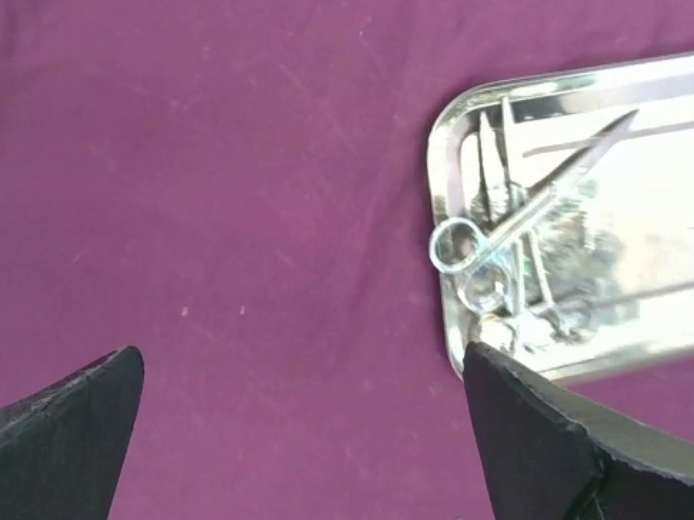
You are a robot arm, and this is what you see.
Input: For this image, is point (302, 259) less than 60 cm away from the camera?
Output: yes
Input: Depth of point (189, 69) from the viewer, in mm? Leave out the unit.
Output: 254
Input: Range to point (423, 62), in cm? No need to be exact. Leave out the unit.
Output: 27
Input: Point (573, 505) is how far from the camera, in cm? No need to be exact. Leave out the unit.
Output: 9
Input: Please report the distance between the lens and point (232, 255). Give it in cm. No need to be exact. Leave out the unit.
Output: 28
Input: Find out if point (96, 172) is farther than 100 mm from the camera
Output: yes
